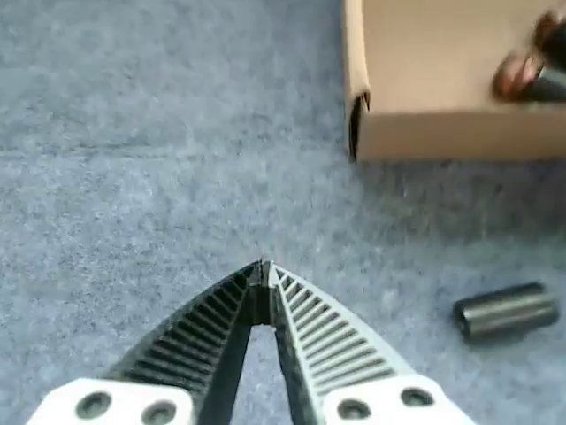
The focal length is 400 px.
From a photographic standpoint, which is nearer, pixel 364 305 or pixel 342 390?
pixel 342 390

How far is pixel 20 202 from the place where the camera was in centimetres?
21.9

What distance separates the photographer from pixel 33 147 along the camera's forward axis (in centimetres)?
22.5

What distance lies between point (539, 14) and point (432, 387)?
0.678 feet

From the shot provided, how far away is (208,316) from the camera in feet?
0.334

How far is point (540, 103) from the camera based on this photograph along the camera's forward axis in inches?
6.98

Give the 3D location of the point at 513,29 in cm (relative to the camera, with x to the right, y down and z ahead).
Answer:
(11.5, -9.0, 19.9)

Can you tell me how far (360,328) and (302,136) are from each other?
12.6cm

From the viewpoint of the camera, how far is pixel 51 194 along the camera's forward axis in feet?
0.712

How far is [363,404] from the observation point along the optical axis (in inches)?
2.85

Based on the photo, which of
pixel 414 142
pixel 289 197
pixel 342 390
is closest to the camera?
pixel 342 390

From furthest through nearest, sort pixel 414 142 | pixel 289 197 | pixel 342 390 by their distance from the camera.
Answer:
pixel 289 197 > pixel 414 142 > pixel 342 390

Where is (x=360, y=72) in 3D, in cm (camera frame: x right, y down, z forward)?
(2.5, -4.6, 13.1)

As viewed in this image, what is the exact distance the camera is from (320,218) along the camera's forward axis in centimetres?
19.1

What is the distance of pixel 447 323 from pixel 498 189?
65 mm

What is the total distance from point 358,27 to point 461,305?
114mm

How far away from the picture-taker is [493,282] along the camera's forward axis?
17.3 cm

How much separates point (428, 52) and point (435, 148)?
6.3 cm

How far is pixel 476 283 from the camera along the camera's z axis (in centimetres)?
17.4

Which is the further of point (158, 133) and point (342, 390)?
point (158, 133)

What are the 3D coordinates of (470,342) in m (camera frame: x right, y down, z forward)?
(0.079, 0.055, 0.169)

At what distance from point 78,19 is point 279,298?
0.752 feet
